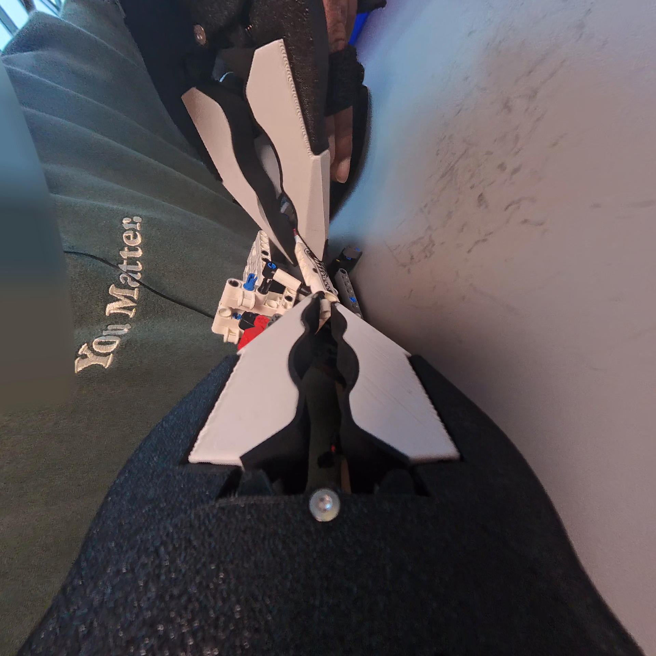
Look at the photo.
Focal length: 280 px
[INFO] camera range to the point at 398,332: 18 centimeters
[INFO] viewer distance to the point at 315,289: 16 centimeters
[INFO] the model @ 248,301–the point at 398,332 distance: 9 centimeters
